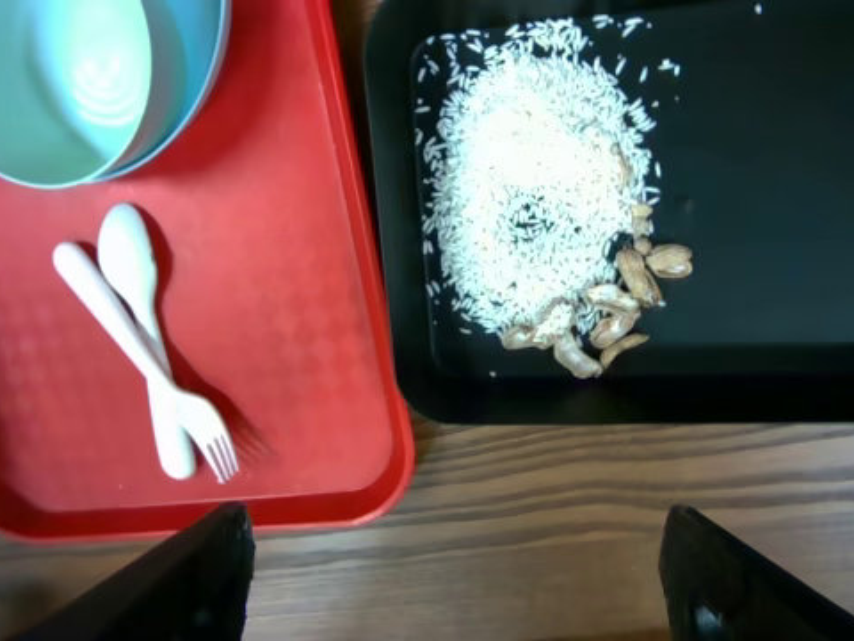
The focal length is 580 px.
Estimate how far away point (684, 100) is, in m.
0.253
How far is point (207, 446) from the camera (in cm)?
32.5
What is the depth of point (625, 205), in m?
0.264
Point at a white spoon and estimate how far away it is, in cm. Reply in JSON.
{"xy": [127, 260], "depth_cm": 30.8}
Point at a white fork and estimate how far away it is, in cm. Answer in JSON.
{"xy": [201, 421], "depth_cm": 32.2}
